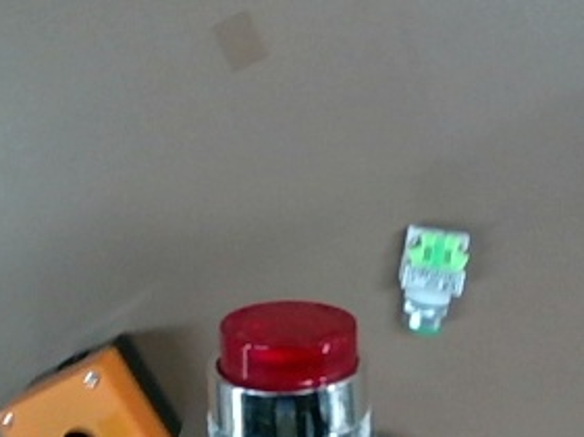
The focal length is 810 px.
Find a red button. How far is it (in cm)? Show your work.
Location: (281, 344)
Opposite edges: (221, 346), (356, 346)
Span in pixels = 356 - 221 = 135 px
Actual span ≈ 2.2 cm
Distance from the camera = focal length × actual span / span in pixels = 810 × 2.2 / 135 = 13.2 cm
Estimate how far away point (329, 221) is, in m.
0.501
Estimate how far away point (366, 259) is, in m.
0.508
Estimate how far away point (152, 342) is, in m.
0.517
